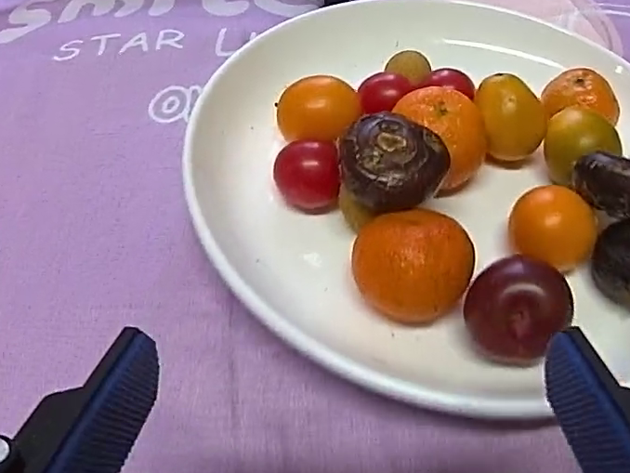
Copying the photo's arrangement of the red cherry tomato seen at 304,173 and the orange seen at 413,261 onto a shelf, which side would the orange seen at 413,261 occupy, right or left?
right
Of the two sideways gaps around the orange seen at 413,261, is the gap to the left border the smaller one?
no
